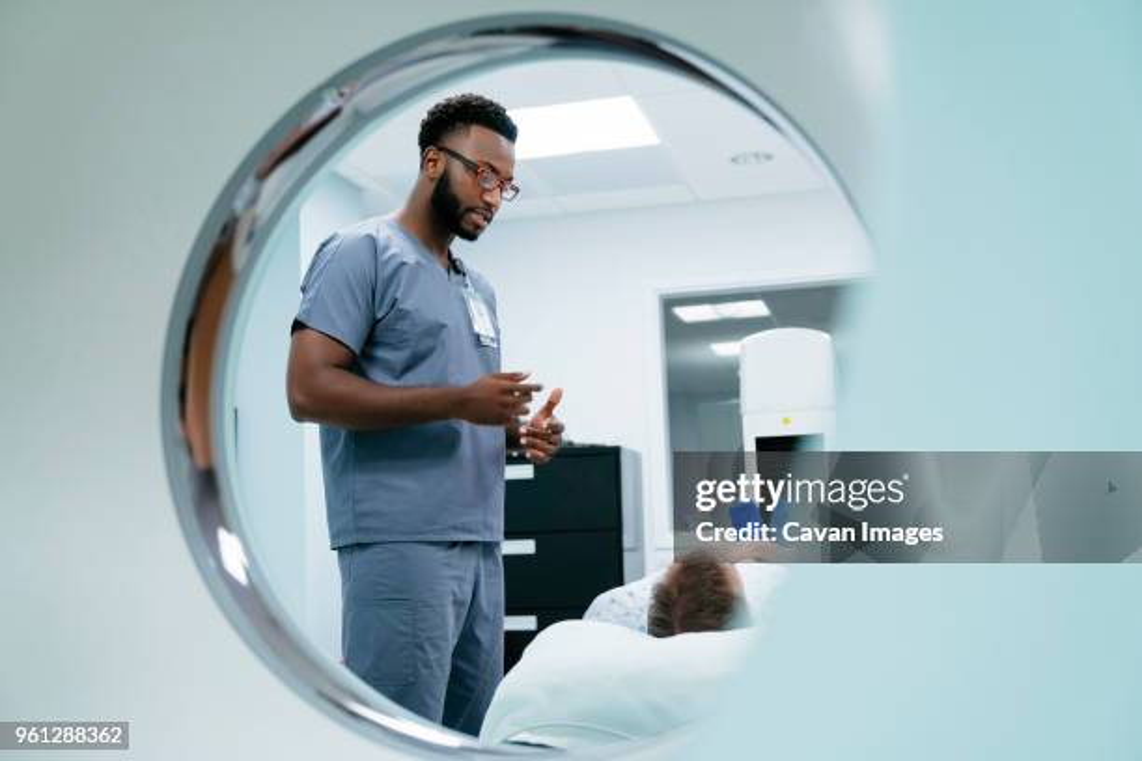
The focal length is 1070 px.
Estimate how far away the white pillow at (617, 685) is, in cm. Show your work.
Edges: (481, 741), (752, 632)
Real size ≈ 26.4 cm
Size in the image = √((752 - 481)² + (741 - 632)²) = 292 px
Distance = focal length × real size / size in the image = 1070 × 26.4 / 292 = 96.7 cm
